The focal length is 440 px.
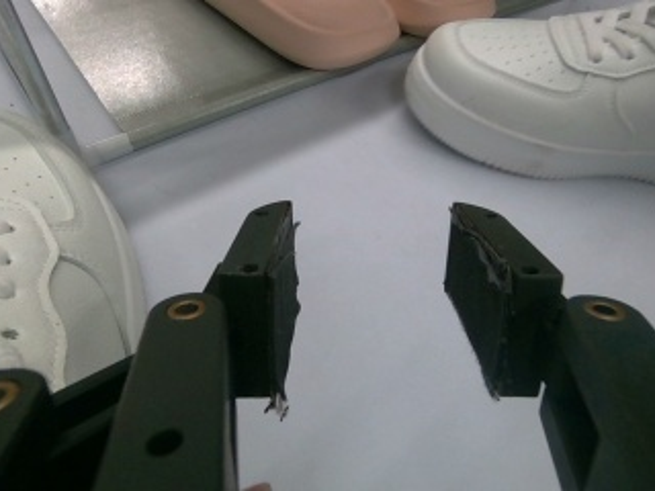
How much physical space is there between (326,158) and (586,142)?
15.6 cm

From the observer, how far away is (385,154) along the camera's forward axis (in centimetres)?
26.9

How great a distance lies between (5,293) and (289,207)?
0.076m

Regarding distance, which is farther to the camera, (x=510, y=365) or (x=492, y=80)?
(x=492, y=80)

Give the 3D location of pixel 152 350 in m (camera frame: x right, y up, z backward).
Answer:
(-0.026, -0.016, -0.067)

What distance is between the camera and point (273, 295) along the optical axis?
0.081m

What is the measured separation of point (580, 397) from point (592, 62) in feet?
0.778

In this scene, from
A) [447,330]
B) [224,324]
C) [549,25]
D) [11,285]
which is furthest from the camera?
[549,25]

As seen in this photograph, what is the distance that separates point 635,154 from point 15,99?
0.368m

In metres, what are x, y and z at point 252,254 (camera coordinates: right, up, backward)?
(-0.014, -0.002, -0.087)

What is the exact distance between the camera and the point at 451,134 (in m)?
0.273

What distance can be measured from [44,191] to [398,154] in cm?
18.5

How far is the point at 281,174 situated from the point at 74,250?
12.5cm

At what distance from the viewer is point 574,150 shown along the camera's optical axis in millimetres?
263

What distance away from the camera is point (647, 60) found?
0.230 meters

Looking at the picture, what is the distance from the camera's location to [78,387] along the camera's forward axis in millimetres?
71

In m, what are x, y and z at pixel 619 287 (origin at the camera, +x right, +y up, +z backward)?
(0.159, -0.023, -0.235)

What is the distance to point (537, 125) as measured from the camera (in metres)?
0.255

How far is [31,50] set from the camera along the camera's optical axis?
0.599 ft

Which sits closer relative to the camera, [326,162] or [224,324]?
[224,324]

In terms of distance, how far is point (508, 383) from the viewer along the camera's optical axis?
3.30 inches

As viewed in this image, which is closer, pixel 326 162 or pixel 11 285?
pixel 11 285

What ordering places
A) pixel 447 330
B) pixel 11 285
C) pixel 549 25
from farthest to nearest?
pixel 549 25
pixel 447 330
pixel 11 285
